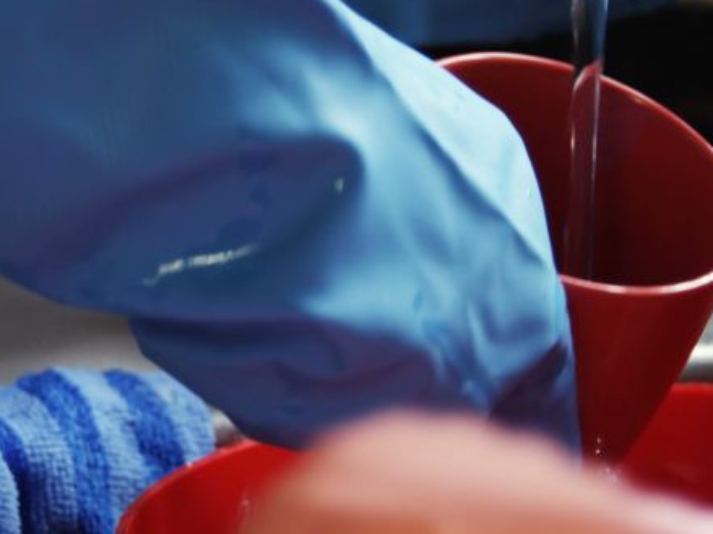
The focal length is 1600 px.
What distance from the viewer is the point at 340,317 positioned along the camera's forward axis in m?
0.41

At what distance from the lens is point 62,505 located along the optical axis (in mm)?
647

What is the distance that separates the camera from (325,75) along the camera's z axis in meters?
0.43

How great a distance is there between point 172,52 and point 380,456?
8.0 inches

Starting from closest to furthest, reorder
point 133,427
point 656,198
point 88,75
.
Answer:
point 88,75
point 656,198
point 133,427

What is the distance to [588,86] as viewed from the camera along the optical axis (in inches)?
22.0

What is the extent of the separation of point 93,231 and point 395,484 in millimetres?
215

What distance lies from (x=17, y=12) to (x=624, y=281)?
0.88 ft

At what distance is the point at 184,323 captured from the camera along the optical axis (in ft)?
1.45

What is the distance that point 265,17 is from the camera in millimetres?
419

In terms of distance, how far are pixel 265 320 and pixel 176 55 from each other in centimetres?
7

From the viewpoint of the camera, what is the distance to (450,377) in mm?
436

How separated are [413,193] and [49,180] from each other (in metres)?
0.10

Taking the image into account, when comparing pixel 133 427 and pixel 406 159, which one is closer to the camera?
pixel 406 159

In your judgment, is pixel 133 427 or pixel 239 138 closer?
pixel 239 138

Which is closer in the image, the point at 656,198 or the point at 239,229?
the point at 239,229

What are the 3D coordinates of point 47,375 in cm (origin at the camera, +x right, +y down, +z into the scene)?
(-14, 5, 72)

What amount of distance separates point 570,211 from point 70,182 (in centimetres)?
22

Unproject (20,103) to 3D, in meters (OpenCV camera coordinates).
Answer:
(-0.09, -0.04, 0.41)

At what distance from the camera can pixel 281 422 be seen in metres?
0.45

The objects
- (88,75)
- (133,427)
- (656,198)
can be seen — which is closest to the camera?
(88,75)

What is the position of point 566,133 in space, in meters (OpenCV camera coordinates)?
(0.07, -0.05, 0.58)

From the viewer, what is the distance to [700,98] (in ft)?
3.72
